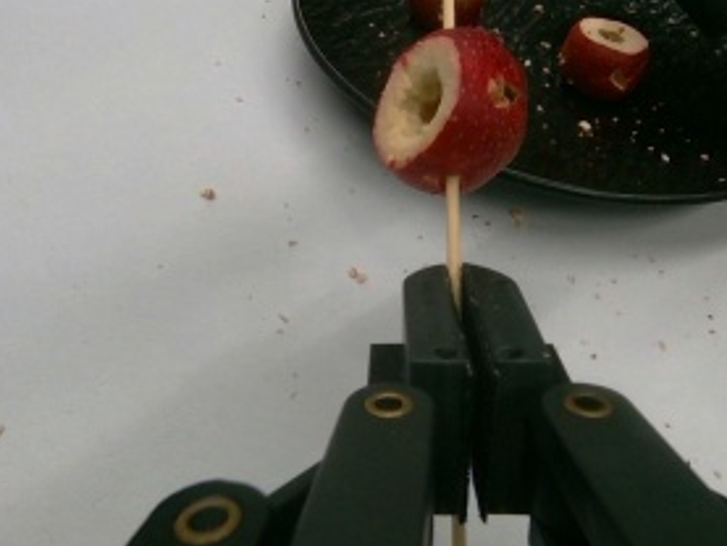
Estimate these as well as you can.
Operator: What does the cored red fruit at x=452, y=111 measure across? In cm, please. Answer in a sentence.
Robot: The cored red fruit at x=452, y=111 is approximately 2.6 centimeters in width.
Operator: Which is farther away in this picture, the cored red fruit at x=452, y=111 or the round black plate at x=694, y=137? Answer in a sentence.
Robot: Depth comparison of the cored red fruit at x=452, y=111 and the round black plate at x=694, y=137: the farther is the round black plate.
